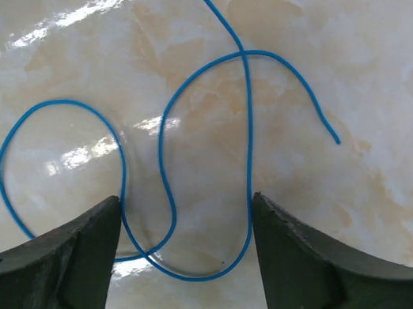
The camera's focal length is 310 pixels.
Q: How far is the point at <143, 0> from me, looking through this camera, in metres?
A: Somewhere near 0.137 m.
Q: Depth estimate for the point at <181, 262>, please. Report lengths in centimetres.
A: Close to 15.6 cm.
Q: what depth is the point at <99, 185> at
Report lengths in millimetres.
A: 148 mm, roughly.
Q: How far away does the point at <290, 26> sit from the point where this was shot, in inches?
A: The depth is 5.6 in.
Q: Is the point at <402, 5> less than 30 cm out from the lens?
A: yes
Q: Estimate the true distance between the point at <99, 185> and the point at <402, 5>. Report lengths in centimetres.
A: About 16.2 cm, straight-line.
